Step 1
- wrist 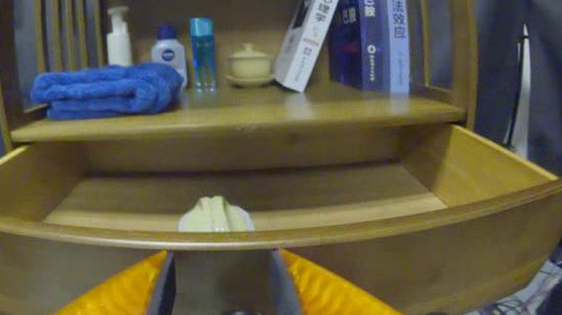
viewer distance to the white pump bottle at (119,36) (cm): 50.4
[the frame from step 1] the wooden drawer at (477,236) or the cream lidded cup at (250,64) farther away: cream lidded cup
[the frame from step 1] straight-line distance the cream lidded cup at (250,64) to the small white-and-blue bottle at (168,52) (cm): 15.0
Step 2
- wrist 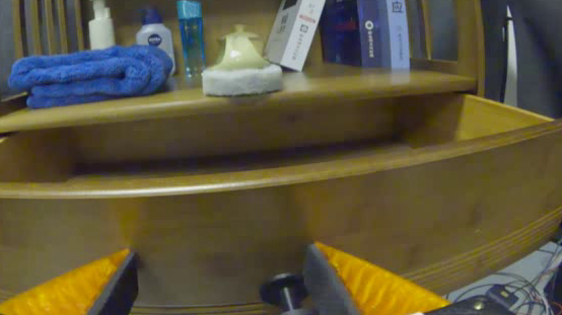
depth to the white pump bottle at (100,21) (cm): 44.8
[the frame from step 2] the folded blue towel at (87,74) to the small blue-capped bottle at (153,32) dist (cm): 24.4
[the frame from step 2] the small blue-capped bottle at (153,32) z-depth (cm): 47.9
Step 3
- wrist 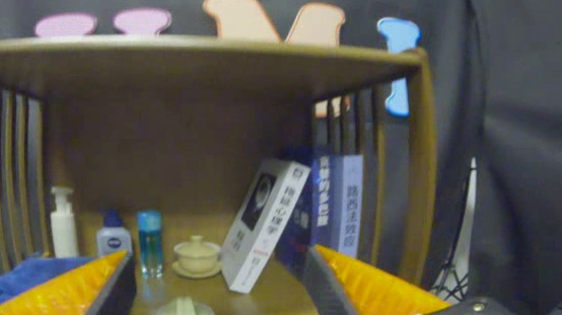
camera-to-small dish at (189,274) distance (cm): 51.3
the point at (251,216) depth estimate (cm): 54.5
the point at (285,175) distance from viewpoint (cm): 49.2
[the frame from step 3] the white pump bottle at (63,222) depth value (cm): 47.0
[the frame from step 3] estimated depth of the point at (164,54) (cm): 28.7
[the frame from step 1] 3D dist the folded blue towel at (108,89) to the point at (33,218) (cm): 19.8
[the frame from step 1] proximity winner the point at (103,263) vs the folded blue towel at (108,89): point at (103,263)
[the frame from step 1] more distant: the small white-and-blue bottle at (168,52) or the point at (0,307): small white-and-blue bottle at (168,52)
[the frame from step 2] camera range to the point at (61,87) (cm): 28.1
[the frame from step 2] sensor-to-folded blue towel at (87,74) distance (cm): 28.1
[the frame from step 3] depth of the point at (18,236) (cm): 37.9
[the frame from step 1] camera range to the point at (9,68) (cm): 27.0
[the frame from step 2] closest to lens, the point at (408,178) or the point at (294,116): point at (408,178)
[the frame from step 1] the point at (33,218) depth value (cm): 29.9
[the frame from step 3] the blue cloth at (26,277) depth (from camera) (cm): 31.9
